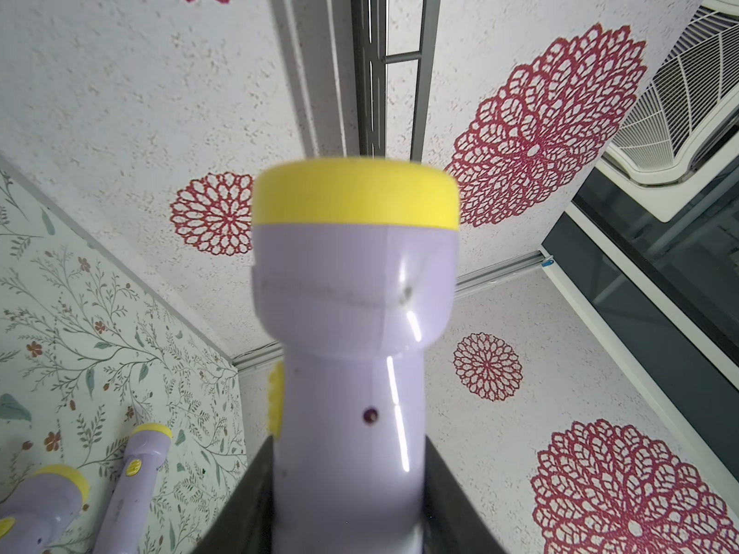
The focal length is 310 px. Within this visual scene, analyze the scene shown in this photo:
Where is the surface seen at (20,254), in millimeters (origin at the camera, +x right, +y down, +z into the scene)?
(-334, -20, 276)

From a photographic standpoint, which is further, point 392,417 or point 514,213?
point 514,213

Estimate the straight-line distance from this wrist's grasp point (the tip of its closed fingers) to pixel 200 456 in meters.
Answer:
0.519

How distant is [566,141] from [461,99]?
0.272 metres

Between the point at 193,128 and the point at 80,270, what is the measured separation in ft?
0.675

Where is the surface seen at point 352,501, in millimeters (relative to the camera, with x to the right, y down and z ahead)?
(-4, 43, 64)

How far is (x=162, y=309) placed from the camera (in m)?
0.495

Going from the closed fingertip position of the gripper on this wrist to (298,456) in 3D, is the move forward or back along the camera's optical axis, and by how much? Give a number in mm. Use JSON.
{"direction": "back", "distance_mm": 30}

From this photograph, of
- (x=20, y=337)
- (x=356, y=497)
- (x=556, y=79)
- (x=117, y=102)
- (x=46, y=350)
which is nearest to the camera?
(x=356, y=497)

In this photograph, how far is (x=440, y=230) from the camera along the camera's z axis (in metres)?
0.065

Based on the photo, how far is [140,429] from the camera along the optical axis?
0.337 meters

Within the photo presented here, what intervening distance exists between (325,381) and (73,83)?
418 millimetres

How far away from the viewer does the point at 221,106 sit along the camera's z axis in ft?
1.168

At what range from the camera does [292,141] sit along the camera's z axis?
1.370ft

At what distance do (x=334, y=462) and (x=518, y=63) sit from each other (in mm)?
535

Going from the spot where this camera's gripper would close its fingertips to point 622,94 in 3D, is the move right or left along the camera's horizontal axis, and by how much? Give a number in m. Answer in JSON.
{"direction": "right", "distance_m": 0.433}

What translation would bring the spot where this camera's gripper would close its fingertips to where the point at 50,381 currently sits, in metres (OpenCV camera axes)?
(-0.291, 0.042, 0.175)

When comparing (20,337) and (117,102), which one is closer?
(20,337)

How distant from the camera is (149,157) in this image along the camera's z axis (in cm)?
36.7

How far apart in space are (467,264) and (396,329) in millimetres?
799

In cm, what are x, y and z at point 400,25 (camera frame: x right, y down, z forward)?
(3.2, -24.6, 32.4)

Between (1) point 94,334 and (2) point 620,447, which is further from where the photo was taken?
(2) point 620,447

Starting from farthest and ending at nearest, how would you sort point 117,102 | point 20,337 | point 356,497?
point 117,102 > point 20,337 > point 356,497

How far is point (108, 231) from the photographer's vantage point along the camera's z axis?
409 millimetres

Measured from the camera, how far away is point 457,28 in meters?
0.379

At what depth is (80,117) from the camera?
31.3cm

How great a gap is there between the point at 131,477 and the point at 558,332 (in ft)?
3.034
